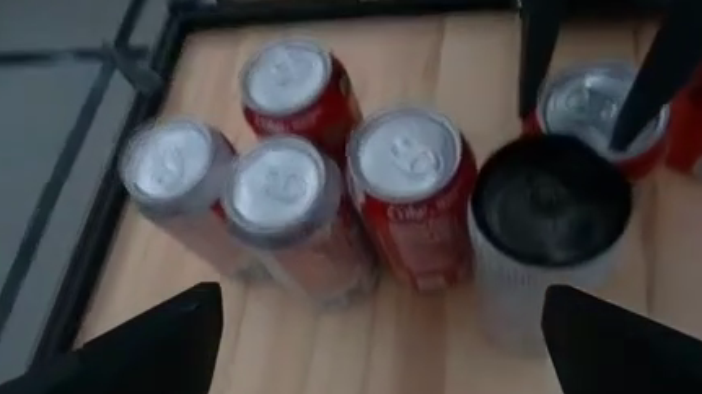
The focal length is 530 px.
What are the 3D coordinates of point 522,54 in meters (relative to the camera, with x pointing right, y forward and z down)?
(0.061, 0.193, -0.051)

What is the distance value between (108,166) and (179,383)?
0.406 m

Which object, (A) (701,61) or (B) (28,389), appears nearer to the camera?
(B) (28,389)

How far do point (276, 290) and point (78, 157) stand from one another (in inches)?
60.93

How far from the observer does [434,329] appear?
32.7cm

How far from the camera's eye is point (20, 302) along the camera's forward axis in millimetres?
1444

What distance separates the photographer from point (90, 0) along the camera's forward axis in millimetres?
2053

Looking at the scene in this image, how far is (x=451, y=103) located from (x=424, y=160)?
0.169 metres

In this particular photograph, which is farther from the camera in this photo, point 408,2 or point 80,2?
point 80,2

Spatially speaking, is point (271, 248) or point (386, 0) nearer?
point (271, 248)

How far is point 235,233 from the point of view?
26.9 cm

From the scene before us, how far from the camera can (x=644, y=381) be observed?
77 mm

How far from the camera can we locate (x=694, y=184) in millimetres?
330

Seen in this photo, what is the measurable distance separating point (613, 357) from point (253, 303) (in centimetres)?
30.6

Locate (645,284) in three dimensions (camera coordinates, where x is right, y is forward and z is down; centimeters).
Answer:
(17.3, 31.0, 5.1)

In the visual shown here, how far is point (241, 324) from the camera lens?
35.9 centimetres

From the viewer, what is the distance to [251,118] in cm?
29.9

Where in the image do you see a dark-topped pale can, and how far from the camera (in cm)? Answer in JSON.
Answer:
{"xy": [544, 232], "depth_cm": 18.7}
